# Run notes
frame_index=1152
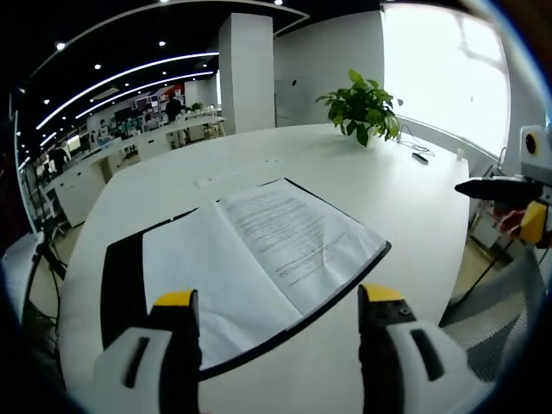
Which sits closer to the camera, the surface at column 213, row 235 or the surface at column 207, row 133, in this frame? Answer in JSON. {"estimate": "surface at column 213, row 235"}
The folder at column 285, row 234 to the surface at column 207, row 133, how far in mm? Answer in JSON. {"estimate_mm": 4972}
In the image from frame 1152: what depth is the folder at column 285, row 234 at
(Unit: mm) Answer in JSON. {"estimate_mm": 292}
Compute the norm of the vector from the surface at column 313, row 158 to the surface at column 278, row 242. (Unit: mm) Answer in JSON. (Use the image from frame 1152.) {"estimate_mm": 436}
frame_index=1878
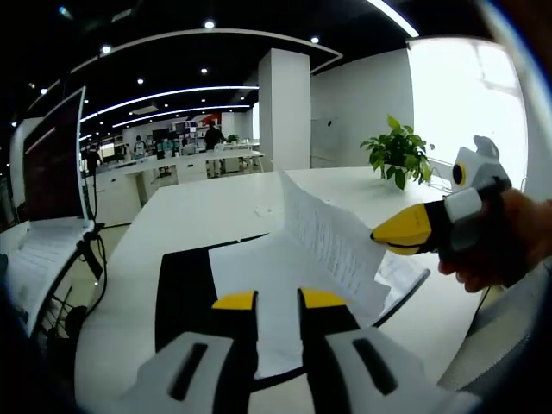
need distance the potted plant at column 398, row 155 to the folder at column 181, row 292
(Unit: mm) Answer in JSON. {"estimate_mm": 953}
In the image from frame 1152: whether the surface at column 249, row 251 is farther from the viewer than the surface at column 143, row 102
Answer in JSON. {"estimate": false}
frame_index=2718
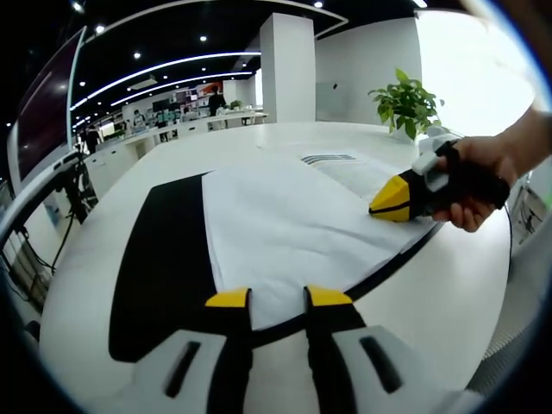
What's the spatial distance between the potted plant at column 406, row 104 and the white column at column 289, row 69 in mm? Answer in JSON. {"estimate_mm": 2412}
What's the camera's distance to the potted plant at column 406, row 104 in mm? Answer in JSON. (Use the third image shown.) {"estimate_mm": 573}
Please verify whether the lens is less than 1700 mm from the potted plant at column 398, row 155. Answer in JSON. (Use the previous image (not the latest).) {"estimate": true}
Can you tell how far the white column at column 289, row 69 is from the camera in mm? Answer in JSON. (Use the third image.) {"estimate_mm": 2252}
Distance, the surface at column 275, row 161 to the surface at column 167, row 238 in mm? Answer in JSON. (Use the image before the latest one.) {"estimate_mm": 2642}
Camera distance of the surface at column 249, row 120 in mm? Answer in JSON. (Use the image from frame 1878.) {"estimate_mm": 6089}
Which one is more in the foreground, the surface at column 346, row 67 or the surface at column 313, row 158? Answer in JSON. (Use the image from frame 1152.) {"estimate": "surface at column 313, row 158"}
